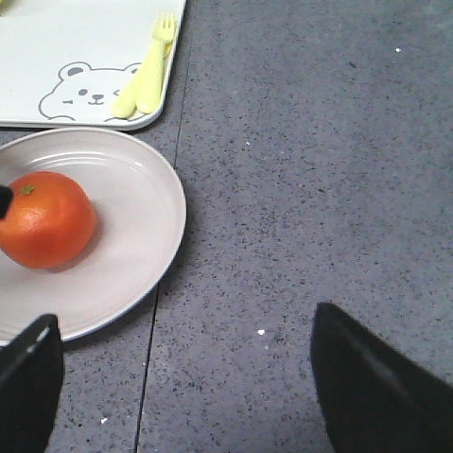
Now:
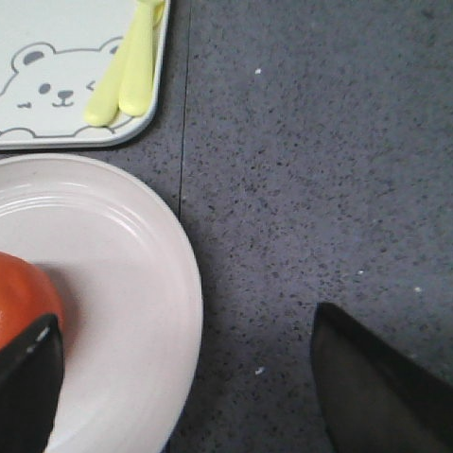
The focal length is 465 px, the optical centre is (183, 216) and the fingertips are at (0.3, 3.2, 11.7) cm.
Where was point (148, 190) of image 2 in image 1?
[156, 153]
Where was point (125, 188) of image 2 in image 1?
[140, 152]
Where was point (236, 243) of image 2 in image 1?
[210, 194]
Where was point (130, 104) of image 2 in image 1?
[144, 105]
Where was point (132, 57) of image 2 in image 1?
[147, 76]
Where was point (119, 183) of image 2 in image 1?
[136, 149]
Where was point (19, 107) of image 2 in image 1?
[64, 102]
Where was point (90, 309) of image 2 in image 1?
[109, 226]
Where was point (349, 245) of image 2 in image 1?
[282, 198]
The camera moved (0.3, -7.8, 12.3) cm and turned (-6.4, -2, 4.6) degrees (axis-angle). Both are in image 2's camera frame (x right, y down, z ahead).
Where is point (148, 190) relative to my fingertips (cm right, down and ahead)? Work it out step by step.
Match in image 1: (156, 153)
Lens distortion: small
Without the rotation = (156, 153) rotated by (6.4, 2, -4.6) degrees = (165, 101)
Disparity in y = 101 - 190 = -89 px
Pixels from centre = 101 - 216 = -115 px
Depth = (focal length * move down - pixels from centre * move ahead) / disparity = (465 * (-7.8) - (-115) * 12.3) / (-89) = (-3627 - (-1414.5)) / (-89) = -2212.5 / (-89) = 24.9 cm
Right of the camera = (x - centre x) * depth / focal length = (148 - 183) * 24.9 / 465 = -1.9 cm
Down from the camera = (y - centre y) * depth / focal length = (190 - 216) * 24.9 / 465 = -1.4 cm
From the fingertips = (right, down, depth) - fingertips = (-1.9, -1.4, 24.9) - (0.3, 3.2, 11.7) = (-2.2, -4.6, 13.2) cm
Between the fingers? no
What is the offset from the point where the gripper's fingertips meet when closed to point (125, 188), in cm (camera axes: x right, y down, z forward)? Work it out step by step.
Match in image 1: (140, 152)
Lens distortion: small
Without the rotation = (140, 152) rotated by (6.4, 2, -4.6) degrees = (148, 101)
Disparity in y = 101 - 188 = -87 px
Pixels from centre = 101 - 216 = -115 px
Depth = (focal length * move down - pixels from centre * move ahead) / disparity = (465 * (-7.8) - (-115) * 12.3) / (-87) = (-3627 - (-1414.5)) / (-87) = -2212.5 / (-87) = 25.4 cm
Right of the camera = (x - centre x) * depth / focal length = (125 - 183) * 25.4 / 465 = -3.2 cm
Down from the camera = (y - centre y) * depth / focal length = (188 - 216) * 25.4 / 465 = -1.5 cm
From the fingertips = (right, down, depth) - fingertips = (-3.2, -1.5, 25.4) - (0.3, 3.2, 11.7) = (-3.5, -4.7, 13.7) cm
Between the fingers? no
